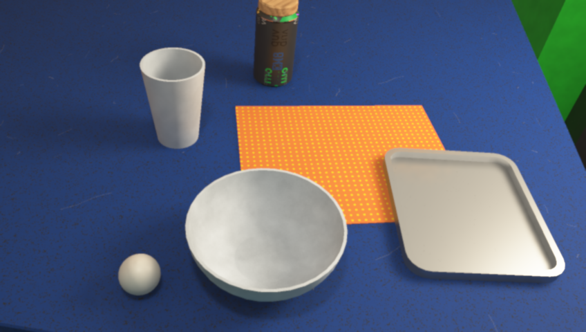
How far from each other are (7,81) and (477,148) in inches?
27.01

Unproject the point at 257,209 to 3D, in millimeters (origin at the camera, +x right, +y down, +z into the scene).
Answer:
(-40, 49, 587)

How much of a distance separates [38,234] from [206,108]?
0.290 metres

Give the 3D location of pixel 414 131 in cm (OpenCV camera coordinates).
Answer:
(17.8, -5.1, 75.2)

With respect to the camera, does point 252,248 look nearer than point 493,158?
Yes

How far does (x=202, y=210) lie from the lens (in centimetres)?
54.5

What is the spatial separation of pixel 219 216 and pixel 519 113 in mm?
522

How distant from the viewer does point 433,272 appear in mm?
551

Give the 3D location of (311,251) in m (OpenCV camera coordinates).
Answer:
(0.020, 0.092, 0.558)

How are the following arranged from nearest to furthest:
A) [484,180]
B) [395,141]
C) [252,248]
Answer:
[252,248] < [484,180] < [395,141]

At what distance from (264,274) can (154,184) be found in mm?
187

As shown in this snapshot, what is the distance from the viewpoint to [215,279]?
47.0cm

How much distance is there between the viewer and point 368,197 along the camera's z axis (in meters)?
0.642

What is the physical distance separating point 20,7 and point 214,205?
62.5cm

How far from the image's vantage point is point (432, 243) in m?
0.593

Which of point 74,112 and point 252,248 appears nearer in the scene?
point 252,248

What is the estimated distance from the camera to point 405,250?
568 mm

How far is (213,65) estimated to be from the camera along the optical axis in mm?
834

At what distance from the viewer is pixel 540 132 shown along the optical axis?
2.560ft

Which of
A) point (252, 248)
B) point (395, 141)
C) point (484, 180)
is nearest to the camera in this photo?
point (252, 248)

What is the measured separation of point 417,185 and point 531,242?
0.484ft

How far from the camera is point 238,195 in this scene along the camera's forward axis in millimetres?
578

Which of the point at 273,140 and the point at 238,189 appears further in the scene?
the point at 273,140
